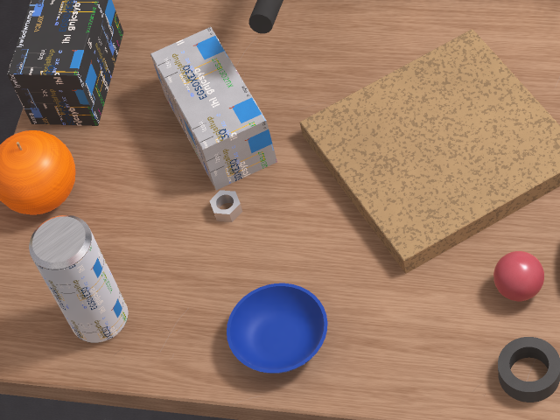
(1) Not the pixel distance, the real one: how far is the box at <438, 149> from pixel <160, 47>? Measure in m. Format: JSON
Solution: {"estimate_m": 0.33}
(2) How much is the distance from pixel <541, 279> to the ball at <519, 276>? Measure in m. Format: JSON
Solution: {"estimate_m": 0.02}
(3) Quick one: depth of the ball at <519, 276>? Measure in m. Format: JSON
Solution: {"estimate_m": 1.18}
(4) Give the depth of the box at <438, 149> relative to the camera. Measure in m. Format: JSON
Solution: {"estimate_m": 1.28}
